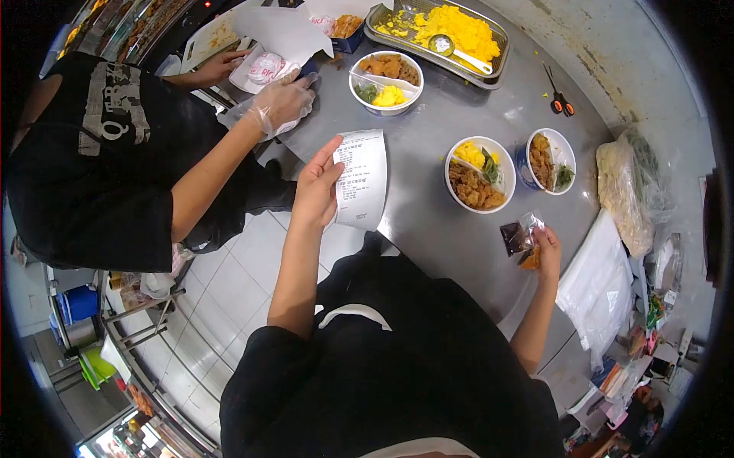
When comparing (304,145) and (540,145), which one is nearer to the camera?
(540,145)

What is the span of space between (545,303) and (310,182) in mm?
457

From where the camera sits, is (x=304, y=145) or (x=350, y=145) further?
(x=304, y=145)

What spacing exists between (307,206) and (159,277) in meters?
1.471

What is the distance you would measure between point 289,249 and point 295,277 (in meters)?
0.041

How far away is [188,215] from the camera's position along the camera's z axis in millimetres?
284

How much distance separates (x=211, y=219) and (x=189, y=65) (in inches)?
21.48

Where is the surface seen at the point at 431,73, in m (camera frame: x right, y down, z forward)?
(0.141, -0.327, 0.403)

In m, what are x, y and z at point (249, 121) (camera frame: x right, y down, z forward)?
(-0.187, -0.173, 0.321)

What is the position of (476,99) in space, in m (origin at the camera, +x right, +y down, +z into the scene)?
(0.238, -0.274, 0.405)

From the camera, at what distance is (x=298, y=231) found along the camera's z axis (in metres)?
0.307

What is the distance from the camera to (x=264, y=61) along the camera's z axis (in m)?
0.382

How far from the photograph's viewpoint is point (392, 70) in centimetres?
32.9

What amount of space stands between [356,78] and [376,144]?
15.5 cm

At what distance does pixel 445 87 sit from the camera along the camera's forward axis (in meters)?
0.405

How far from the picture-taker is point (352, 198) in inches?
13.29

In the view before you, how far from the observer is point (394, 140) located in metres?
0.423

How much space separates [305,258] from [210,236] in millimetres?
288

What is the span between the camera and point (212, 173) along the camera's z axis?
0.298 metres

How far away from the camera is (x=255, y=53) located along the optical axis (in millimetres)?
389
